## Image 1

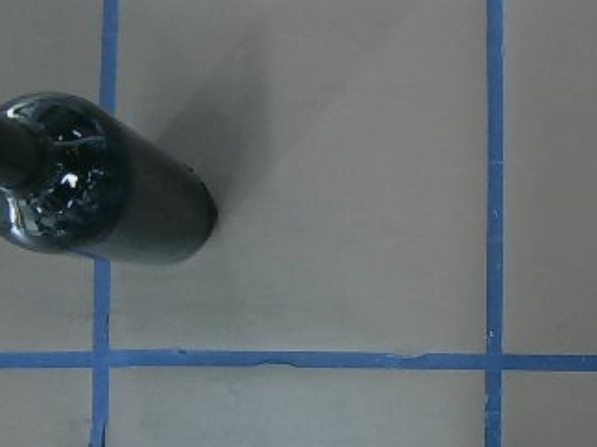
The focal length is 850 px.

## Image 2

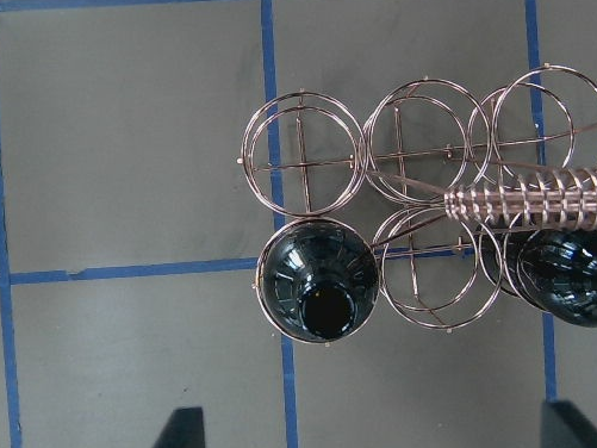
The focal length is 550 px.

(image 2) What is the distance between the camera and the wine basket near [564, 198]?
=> 16.5 cm
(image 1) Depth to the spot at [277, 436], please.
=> 51.9 cm
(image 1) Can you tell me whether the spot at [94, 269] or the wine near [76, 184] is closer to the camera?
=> the wine near [76, 184]
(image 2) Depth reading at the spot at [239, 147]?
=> 49.2 cm
